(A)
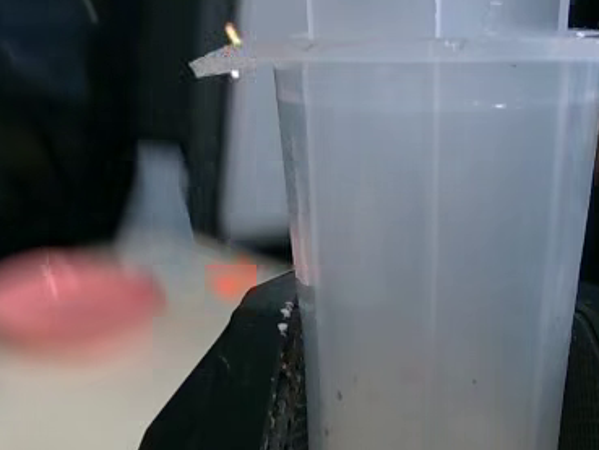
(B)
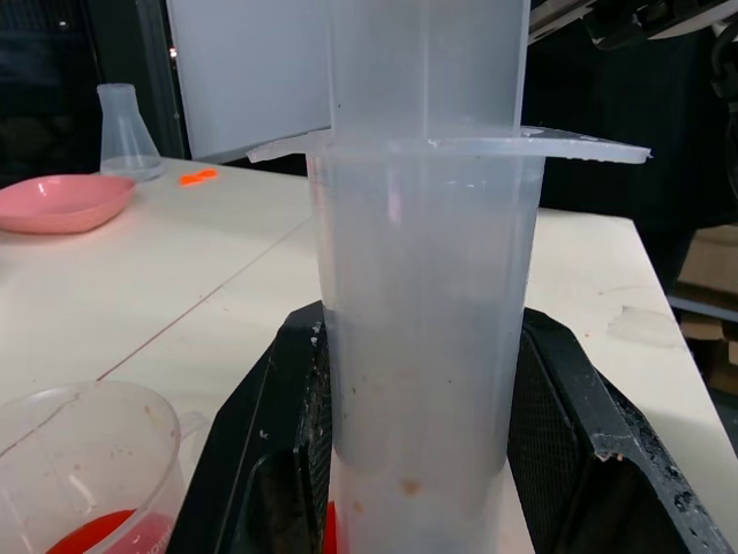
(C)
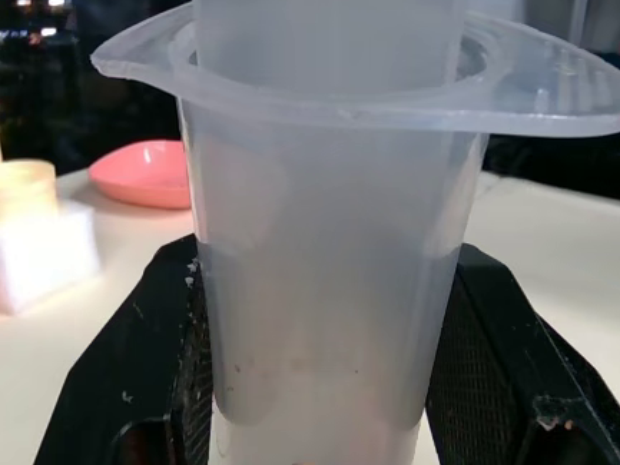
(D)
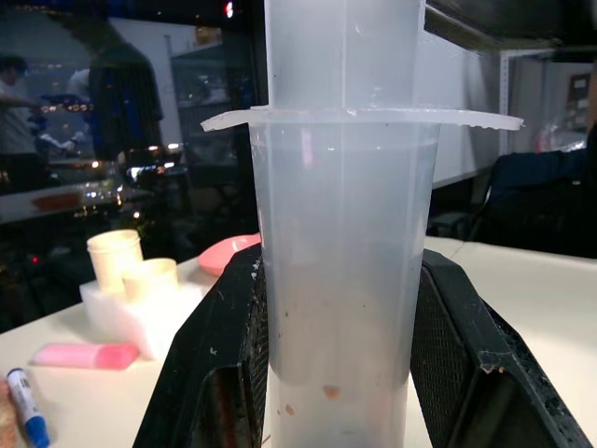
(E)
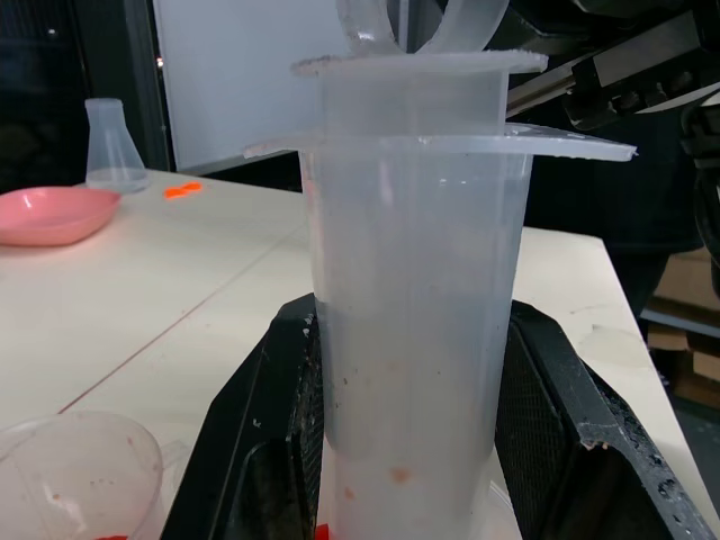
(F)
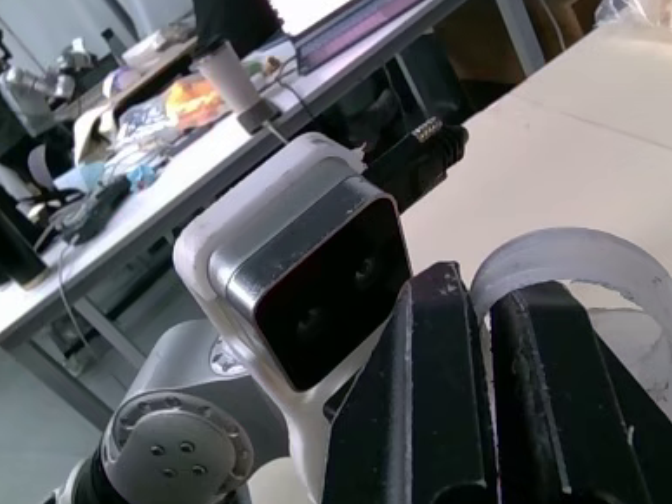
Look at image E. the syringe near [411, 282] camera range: 68 mm
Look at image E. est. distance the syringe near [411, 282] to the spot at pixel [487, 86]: 31 mm
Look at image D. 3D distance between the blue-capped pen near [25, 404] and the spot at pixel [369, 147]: 423 mm
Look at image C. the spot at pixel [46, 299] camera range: 409 mm
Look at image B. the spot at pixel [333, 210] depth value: 71 mm
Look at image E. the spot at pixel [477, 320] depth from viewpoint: 71 mm
